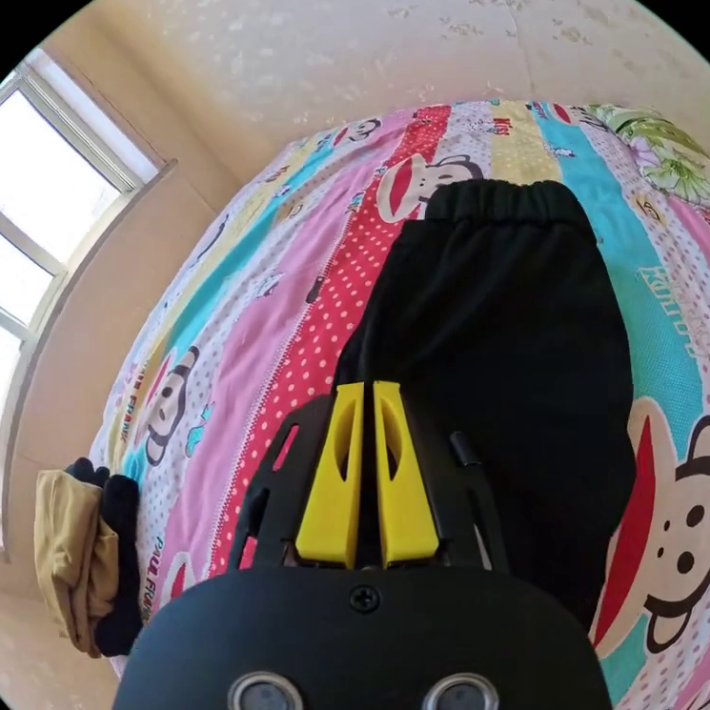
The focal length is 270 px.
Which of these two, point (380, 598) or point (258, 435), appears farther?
point (258, 435)

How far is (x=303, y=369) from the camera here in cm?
26.0

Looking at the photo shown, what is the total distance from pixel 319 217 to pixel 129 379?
19.70 inches

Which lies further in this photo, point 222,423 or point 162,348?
point 162,348

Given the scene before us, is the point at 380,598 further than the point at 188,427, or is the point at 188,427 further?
the point at 188,427

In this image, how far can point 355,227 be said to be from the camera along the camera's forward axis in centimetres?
34.9

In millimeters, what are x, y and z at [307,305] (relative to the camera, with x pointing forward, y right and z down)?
(308, -55, -58)

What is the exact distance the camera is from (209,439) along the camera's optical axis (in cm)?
27.6

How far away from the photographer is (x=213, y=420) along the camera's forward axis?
0.933 feet

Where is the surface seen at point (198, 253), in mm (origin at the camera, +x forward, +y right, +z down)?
(593, -393, -264)

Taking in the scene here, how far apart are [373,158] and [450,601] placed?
2.010 feet

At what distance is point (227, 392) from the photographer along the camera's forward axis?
0.294 m

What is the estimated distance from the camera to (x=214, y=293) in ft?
1.437

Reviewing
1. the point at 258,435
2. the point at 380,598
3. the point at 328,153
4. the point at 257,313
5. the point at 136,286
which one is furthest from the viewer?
the point at 136,286

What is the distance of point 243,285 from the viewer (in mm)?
397

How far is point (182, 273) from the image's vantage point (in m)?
0.576

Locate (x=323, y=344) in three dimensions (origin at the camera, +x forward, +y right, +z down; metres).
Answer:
(0.264, -0.031, -0.011)

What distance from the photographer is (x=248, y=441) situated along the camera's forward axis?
247 mm

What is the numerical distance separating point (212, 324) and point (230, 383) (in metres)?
0.138

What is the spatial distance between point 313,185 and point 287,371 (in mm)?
433

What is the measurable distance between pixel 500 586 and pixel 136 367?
2.112 feet

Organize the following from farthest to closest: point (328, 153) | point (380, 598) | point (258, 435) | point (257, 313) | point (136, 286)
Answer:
1. point (136, 286)
2. point (328, 153)
3. point (257, 313)
4. point (258, 435)
5. point (380, 598)

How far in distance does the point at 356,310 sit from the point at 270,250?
246 mm
